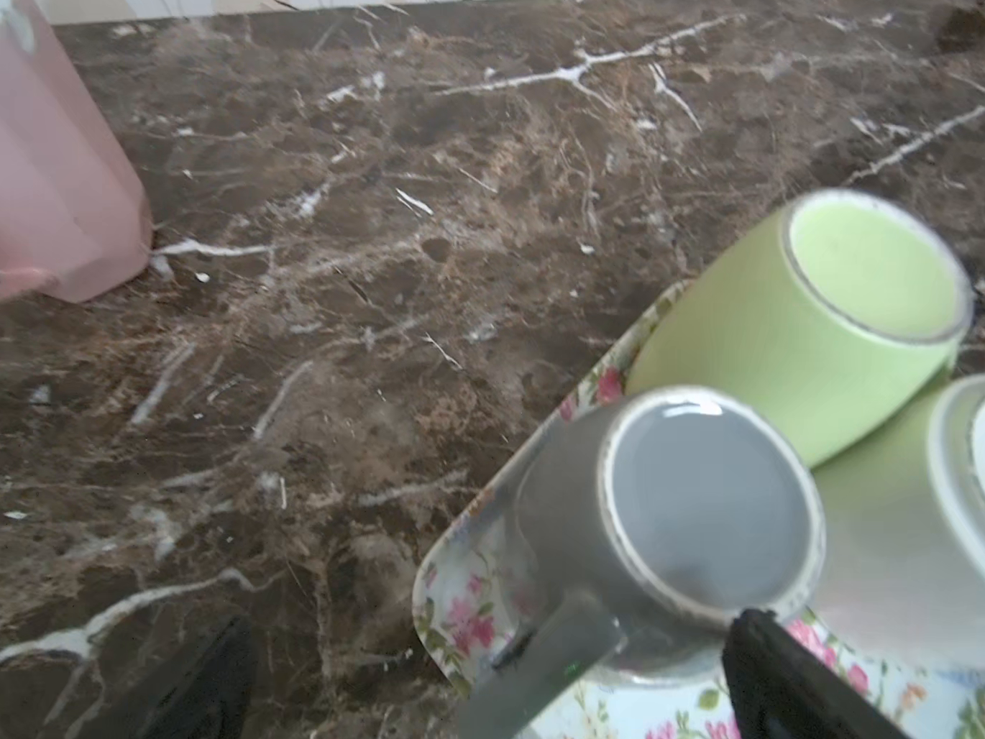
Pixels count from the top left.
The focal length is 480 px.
Q: Is it wrong to say that the grey mug at 663,523 sits left of the light green mug at 821,320 from the camera's point of view?
A: no
Q: Which way would a fan aimed from the grey mug at 663,523 at the light green mug at 821,320 push the air, left or right as seen by the camera?
A: right
